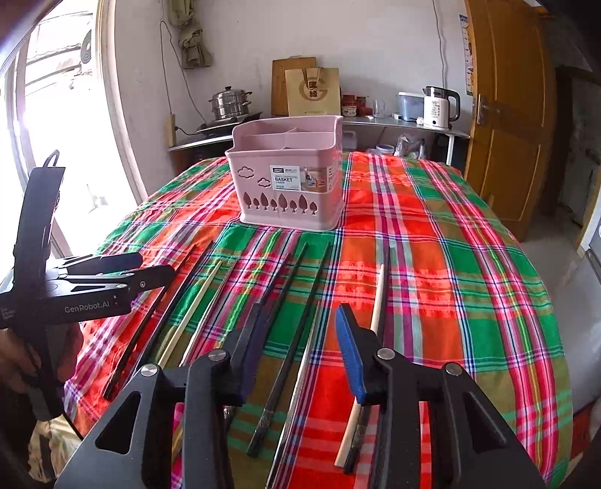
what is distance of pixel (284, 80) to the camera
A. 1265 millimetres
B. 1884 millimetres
A
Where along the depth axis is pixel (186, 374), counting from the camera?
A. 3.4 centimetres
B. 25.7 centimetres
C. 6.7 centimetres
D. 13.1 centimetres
C
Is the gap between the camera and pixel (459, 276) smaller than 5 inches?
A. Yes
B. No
B
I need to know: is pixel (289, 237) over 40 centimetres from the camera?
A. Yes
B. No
B
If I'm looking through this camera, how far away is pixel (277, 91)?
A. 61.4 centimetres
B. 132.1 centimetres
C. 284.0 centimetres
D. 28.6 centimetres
B
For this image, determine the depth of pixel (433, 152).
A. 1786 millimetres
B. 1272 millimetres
B
